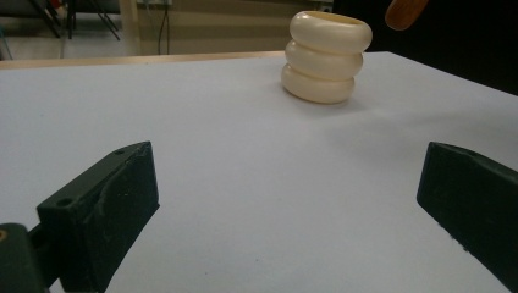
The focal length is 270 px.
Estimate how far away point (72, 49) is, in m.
2.44
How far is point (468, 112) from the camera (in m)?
0.40
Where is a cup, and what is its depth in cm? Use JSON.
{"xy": [324, 57], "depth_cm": 31.7}
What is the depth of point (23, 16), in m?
2.53
